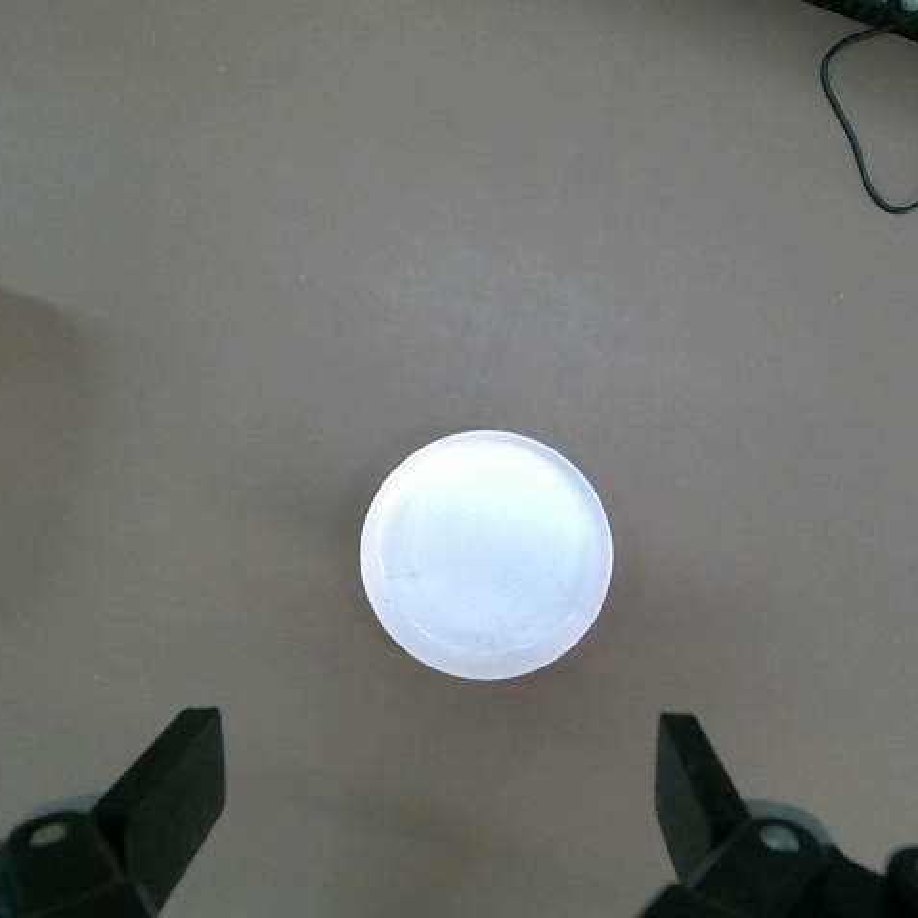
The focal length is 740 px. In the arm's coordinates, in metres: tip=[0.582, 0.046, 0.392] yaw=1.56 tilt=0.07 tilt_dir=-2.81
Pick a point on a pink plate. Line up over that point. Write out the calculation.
Pink plate: at (486, 555)
Spot straight below the gripper: (490, 517)
Offset right in the picture ≈ -0.003 m
Offset up in the picture ≈ -0.028 m
Picture right, in the arm's axes = (cos(yaw), sin(yaw)) = (cos(1.56), sin(1.56)) = (0.011, 1.000)
Picture up, in the arm's axes = (-sin(yaw), cos(yaw)) = (-1.000, 0.011)
Move = offset right × picture right + offset up × picture up = -0.003 × (0.011, 1.000) + (-0.028) × (-1.000, 0.011) = (0.028, -0.003) m
Target = tip + move = (0.582, 0.046) + (0.028, -0.003) = (0.610, 0.043) m
Distance to move = √(0.028² + (-0.003)²) = 0.028 m
Lined up before moving (within 0.02 m)? 0.028 ≥ 0.02, so no
